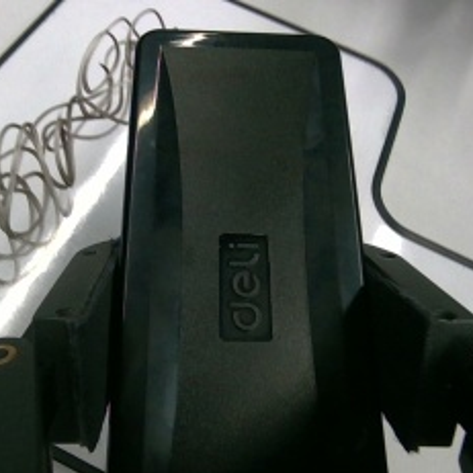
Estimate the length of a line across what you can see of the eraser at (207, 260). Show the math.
True size ≈ 4.3 cm
Edge pixels: (124, 261), (359, 259)
Apparent size = sqrt((359 - 124)^2 + (261 - 259)^2) = 235 px
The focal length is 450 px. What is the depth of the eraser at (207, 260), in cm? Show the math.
Depth = focal length * true size / apparent size = 450 * 4.3 / 235 = 8.2 cm
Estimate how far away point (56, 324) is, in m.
0.065
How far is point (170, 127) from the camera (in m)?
0.085
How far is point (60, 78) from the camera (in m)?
0.182
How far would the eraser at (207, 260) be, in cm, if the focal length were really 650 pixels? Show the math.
Depth = focal length * true size / apparent size = 650 * 4.3 / 235 = 11.9 cm
